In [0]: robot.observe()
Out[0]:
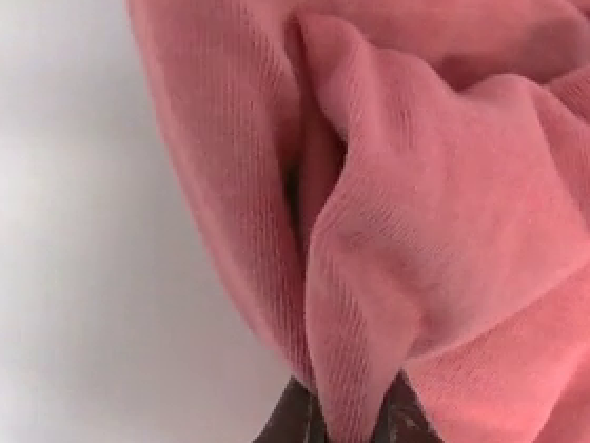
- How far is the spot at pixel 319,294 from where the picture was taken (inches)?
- 4.7 inches
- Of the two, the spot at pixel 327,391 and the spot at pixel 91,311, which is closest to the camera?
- the spot at pixel 327,391
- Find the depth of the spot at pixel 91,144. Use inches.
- 9.5 inches
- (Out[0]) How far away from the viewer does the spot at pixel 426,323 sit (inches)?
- 5.5 inches
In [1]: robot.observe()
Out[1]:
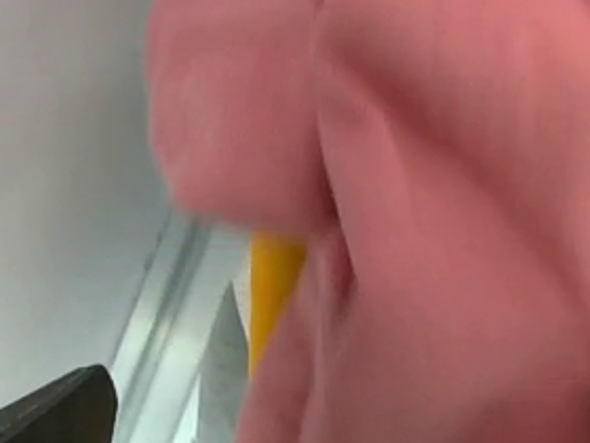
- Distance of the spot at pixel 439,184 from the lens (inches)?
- 5.3 inches
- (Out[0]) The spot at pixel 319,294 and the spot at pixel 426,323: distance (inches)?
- 1.1 inches
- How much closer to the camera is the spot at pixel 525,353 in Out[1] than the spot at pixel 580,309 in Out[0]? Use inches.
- 1.4 inches
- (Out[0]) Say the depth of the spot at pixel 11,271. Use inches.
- 9.7 inches
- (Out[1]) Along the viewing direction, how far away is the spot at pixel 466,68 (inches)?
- 5.2 inches
